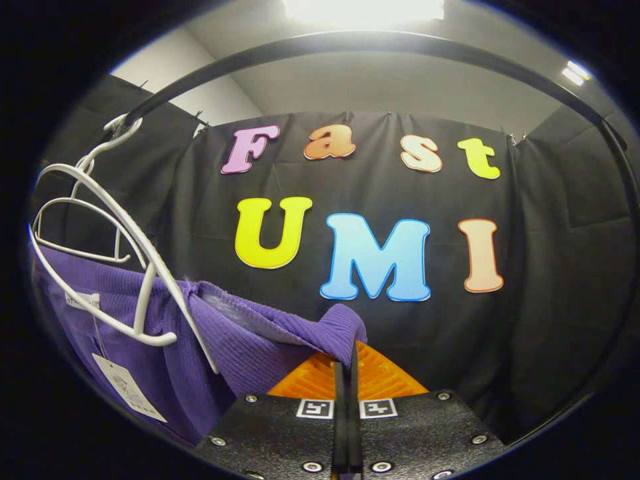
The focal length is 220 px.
[request] So how far away from us is the spot at (232, 358) in this picture? Use cm.
[reply] Roughly 11.3 cm
[request] I need to know: is the spot at (347, 133) nearer the camera than the spot at (478, 345) is? Write 1 for yes and 0 for no.
[reply] 0
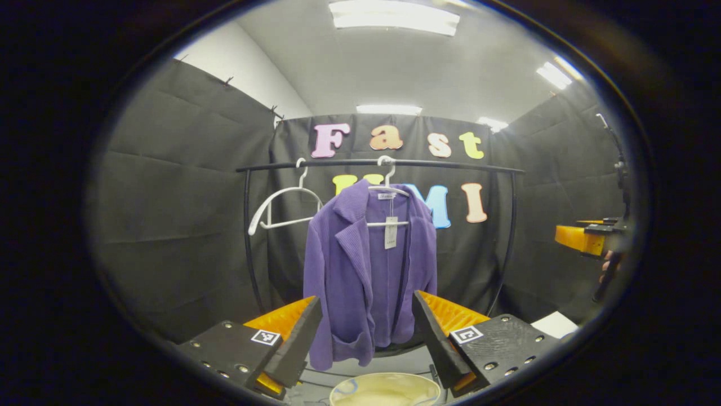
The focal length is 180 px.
[request] So how far away from us is the spot at (435, 96) in this picture? Use cm.
[reply] Roughly 232.1 cm
[request] I need to know: is the spot at (220, 142) nearer the camera than the spot at (350, 109) is? Write 1 for yes and 0 for no.
[reply] 1
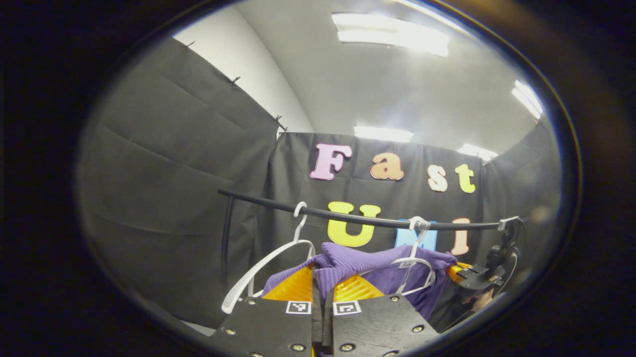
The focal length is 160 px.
[request] So how far away from us is the spot at (251, 162) in this picture? Use cm.
[reply] Roughly 104.8 cm
[request] I need to know: is the spot at (281, 97) nearer the camera than the spot at (416, 225) is? Write 1 for yes and 0 for no.
[reply] 0
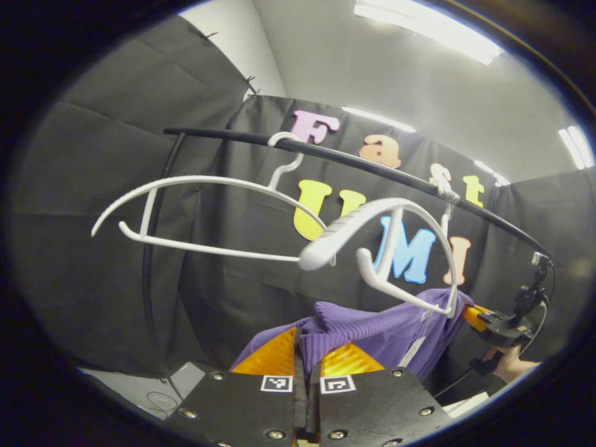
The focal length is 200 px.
[request] So how far away from us is the spot at (419, 97) in this picture? Use cm.
[reply] Roughly 162.0 cm
[request] I need to know: is the spot at (406, 140) nearer the camera than the spot at (181, 231) is? Write 1 for yes and 0 for no.
[reply] 0
